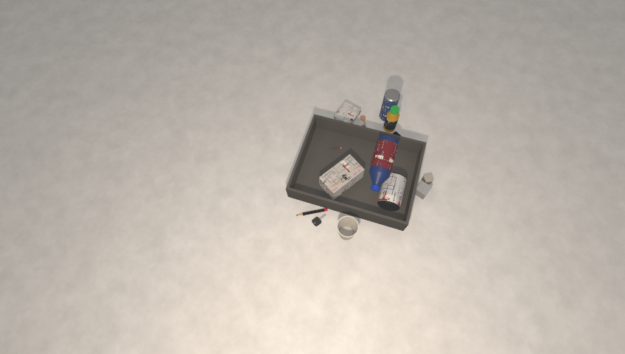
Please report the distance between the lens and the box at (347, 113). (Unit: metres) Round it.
around 1.25 m
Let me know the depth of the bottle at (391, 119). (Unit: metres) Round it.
around 1.16 m
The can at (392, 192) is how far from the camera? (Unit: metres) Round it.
around 1.06 m
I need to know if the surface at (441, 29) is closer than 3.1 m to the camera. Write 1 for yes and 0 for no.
1
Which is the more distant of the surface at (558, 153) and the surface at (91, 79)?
the surface at (91, 79)
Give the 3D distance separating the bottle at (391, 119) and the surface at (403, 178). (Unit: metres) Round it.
around 0.22 m
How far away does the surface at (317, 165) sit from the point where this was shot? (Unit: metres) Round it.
around 1.19 m
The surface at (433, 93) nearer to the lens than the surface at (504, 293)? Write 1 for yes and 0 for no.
0
